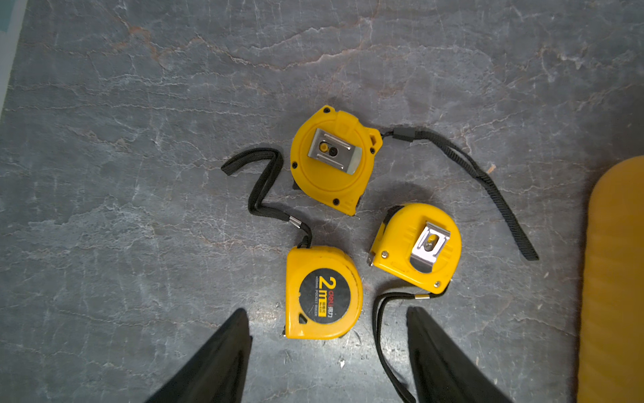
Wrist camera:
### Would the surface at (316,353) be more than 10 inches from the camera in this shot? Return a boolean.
false

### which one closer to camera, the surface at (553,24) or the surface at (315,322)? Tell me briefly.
It's the surface at (315,322).

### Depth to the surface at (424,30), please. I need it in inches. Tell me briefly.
I'd say 7 inches.

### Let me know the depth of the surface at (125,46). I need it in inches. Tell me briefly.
It's 7 inches away.

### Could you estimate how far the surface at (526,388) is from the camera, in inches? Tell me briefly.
That's 7 inches.

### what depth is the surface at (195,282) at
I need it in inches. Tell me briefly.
Roughly 7 inches.

